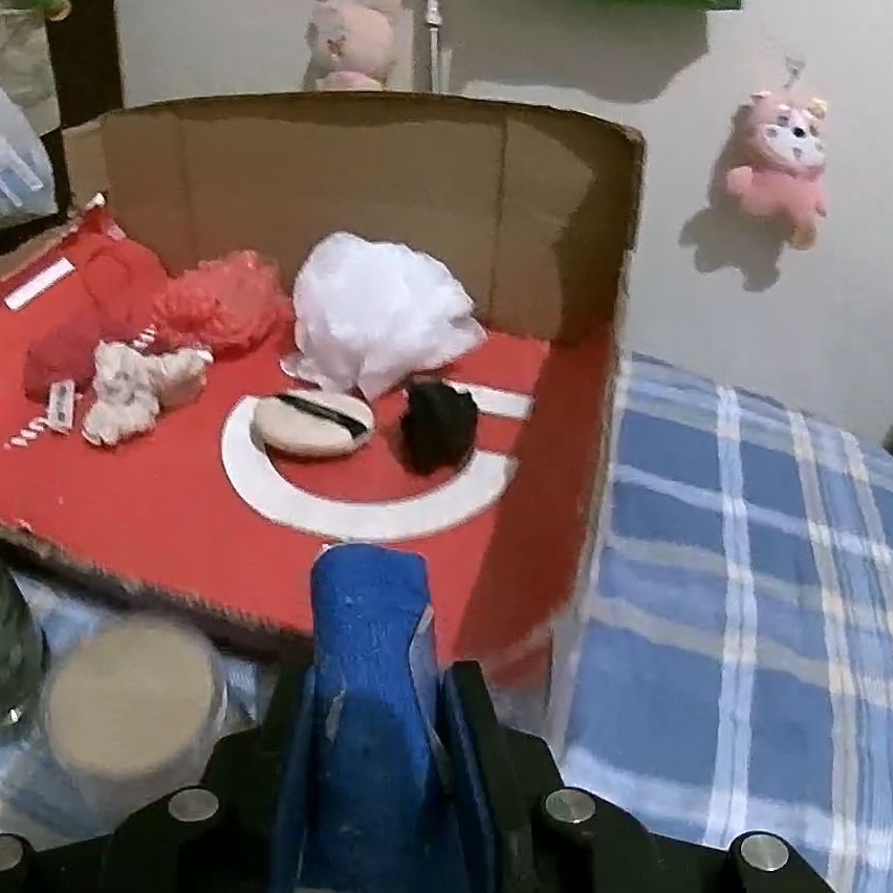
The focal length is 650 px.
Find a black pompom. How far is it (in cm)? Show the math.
Location: (436, 423)
Endpoints: (434, 473), (442, 380)
Apparent size = √((442 - 434)² + (473 - 380)²) = 93 px
True size ≈ 3.9 cm
Distance = focal length × true size / apparent size = 650 × 3.9 / 93 = 27.3 cm
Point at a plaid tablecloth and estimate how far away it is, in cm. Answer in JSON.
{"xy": [779, 581], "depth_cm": 22.7}
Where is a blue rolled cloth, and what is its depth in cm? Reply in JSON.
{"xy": [364, 676], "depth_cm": 11.2}
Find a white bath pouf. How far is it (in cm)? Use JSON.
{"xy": [383, 310], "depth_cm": 29.0}
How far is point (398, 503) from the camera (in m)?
0.262
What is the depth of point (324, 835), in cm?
9.8
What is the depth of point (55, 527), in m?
0.247
